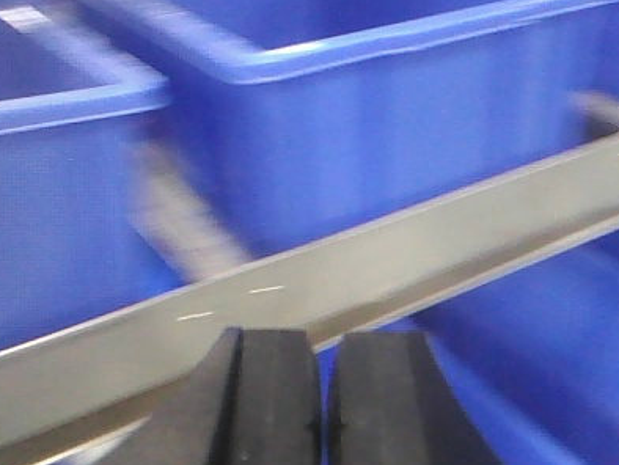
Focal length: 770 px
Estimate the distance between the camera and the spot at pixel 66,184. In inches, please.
18.8 in.
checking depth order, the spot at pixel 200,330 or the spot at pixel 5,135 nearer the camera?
The spot at pixel 5,135.
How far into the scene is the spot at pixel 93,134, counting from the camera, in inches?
18.4 in.
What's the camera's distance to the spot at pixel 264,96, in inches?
20.9 in.
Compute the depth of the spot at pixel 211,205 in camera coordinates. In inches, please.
24.8 in.
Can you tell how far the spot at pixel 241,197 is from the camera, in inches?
23.0 in.
